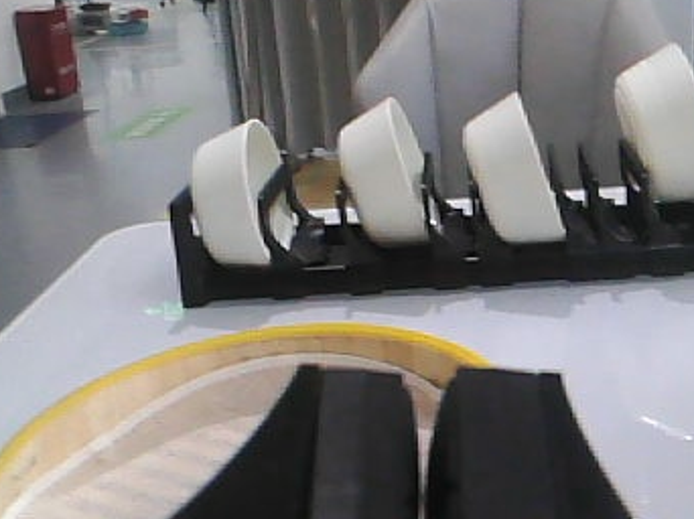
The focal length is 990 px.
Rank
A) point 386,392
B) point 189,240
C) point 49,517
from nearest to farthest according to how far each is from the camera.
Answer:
point 386,392
point 49,517
point 189,240

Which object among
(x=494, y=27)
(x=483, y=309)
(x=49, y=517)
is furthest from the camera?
(x=494, y=27)

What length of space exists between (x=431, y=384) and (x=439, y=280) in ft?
0.762

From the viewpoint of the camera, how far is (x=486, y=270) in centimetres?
70.5

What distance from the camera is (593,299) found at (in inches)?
26.45

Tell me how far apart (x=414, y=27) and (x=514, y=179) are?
0.916 metres

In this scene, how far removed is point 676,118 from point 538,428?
610 mm

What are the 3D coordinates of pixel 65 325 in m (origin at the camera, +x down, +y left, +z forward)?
(0.046, 0.200, 0.735)

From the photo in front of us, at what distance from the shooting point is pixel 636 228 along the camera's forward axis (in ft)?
2.388

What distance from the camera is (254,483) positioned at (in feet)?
0.298

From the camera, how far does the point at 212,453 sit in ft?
1.602

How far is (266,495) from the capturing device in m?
0.089

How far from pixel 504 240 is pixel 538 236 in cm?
2.5

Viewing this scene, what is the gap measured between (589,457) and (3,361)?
2.120 ft

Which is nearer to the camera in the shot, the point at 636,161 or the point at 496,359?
the point at 496,359

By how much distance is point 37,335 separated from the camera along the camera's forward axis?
725 mm

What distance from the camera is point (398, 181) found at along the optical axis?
2.304 feet

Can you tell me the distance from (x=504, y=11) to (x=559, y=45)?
10.9 cm

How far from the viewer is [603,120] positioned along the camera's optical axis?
4.825ft

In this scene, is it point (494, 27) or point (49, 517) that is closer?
point (49, 517)

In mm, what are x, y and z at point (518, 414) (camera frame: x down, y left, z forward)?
(16, -18, 103)

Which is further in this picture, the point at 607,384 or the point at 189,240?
the point at 189,240

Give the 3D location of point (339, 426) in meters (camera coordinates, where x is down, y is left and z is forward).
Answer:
(0.017, 0.001, 0.102)
